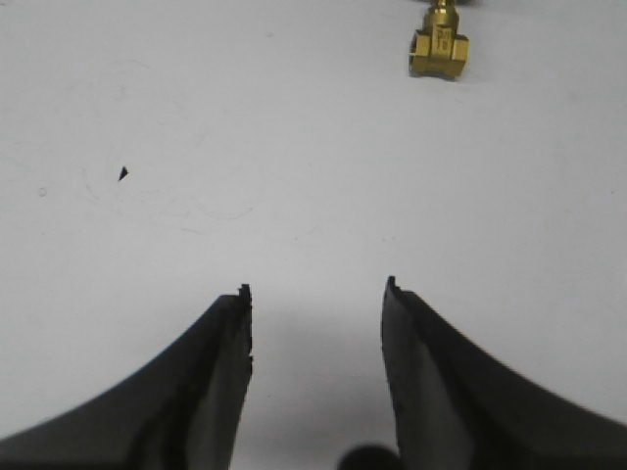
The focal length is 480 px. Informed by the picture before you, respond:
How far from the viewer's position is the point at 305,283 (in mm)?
300

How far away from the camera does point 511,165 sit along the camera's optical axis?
323 millimetres

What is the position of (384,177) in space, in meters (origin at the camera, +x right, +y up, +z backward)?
(0.047, 0.024, -0.318)

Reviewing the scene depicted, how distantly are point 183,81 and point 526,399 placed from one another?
306 millimetres

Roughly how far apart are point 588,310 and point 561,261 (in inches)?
1.31

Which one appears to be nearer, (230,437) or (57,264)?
(230,437)

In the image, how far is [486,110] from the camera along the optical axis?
0.332 m

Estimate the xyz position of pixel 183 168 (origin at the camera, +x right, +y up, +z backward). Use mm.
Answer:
(-85, 29, -314)

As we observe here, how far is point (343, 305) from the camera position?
298 mm

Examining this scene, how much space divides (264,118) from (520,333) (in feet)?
0.700

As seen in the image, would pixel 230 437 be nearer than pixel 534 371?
Yes

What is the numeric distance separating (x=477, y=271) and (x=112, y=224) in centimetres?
23.2

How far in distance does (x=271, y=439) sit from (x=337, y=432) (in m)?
0.038

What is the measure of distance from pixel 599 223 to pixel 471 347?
0.900 ft

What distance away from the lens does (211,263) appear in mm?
300

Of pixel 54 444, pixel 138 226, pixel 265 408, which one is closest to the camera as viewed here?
pixel 54 444

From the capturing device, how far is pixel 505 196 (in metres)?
0.318

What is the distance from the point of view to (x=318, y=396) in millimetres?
285

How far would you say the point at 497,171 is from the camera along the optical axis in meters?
0.322

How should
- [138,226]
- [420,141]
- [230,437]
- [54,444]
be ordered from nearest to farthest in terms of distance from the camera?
[54,444], [230,437], [138,226], [420,141]

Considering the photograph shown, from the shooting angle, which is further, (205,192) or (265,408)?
(205,192)

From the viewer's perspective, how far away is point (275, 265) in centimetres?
30.2

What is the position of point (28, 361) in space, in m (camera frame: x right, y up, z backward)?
(-0.166, -0.087, -0.282)
